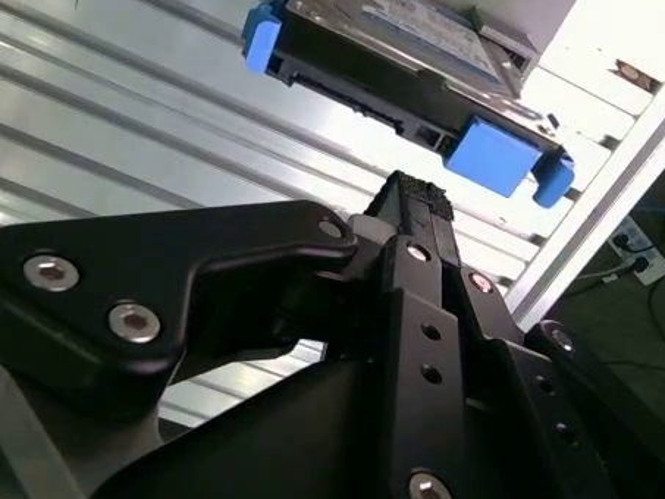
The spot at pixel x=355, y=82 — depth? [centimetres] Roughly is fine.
Around 18 cm.
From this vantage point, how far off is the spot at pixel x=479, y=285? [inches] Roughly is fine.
5 in or so.
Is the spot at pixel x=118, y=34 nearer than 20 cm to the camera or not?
No.
